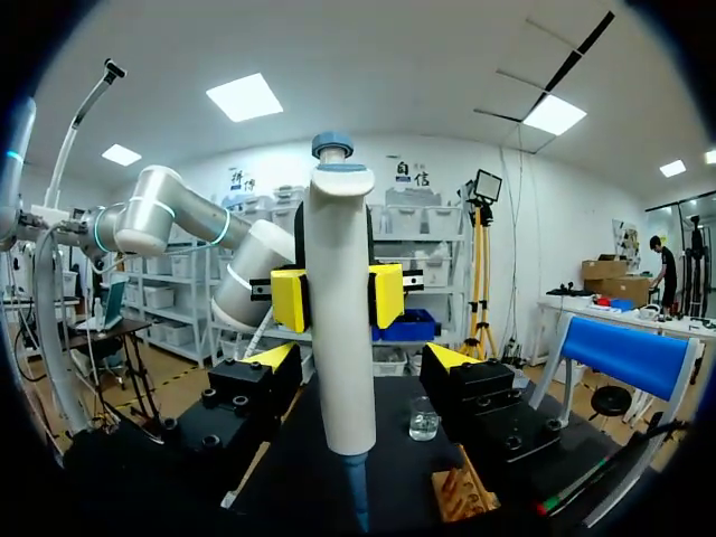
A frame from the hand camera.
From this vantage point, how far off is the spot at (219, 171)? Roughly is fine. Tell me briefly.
Somewhere near 2.5 m.
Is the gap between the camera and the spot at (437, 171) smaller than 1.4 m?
no
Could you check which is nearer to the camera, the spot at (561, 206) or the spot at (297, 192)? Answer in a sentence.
The nearer one is the spot at (297, 192).
